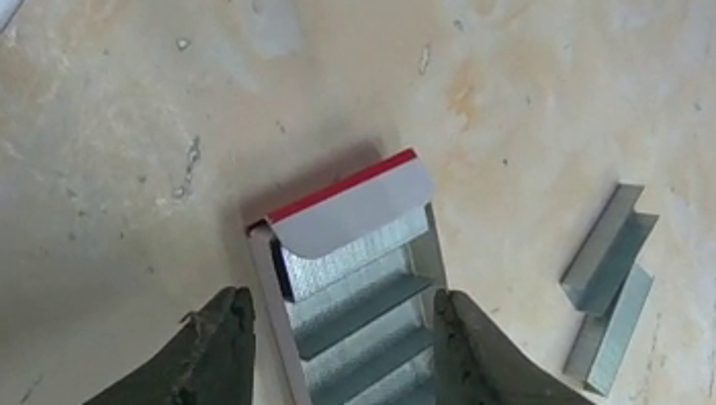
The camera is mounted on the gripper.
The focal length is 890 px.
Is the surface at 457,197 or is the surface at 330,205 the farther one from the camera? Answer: the surface at 457,197
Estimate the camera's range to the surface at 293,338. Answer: 17.0 cm
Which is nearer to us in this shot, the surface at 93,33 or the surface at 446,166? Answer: the surface at 93,33
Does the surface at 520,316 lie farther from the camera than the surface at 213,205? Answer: yes
